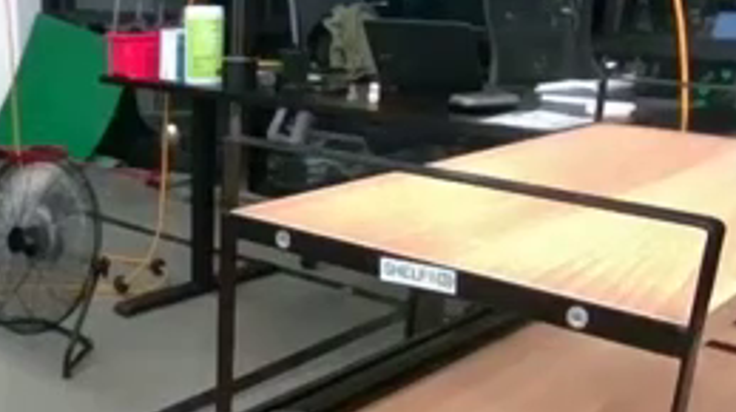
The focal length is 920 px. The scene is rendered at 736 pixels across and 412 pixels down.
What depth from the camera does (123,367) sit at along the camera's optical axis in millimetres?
2727

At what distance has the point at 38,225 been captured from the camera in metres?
2.80

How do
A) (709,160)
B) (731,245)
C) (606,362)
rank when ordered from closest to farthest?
(731,245), (709,160), (606,362)

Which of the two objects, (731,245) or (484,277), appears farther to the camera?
(731,245)

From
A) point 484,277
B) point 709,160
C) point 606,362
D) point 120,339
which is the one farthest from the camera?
point 120,339

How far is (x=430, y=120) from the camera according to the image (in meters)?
2.33

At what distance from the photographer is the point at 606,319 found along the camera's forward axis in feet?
1.06

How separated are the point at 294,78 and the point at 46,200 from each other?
0.86 meters

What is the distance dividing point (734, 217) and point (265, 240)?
213mm

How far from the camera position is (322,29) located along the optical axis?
130.04 inches

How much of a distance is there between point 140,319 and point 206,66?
3.095 ft

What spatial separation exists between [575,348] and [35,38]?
14.843 ft

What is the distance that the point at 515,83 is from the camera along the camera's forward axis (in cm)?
321.1

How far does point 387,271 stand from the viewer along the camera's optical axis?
0.37 metres

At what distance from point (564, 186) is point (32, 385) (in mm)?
2373

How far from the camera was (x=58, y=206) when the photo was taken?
110.53 inches

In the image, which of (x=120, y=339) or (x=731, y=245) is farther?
(x=120, y=339)

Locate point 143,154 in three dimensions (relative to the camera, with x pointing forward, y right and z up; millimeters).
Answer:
(5034, -1246, 289)

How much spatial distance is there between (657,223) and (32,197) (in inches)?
104.51

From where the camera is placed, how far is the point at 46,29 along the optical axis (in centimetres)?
465.2

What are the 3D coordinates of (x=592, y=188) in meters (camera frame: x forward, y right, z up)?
(0.504, 0.110, 0.007)

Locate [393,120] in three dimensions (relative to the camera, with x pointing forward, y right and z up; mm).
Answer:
(2358, 49, 204)
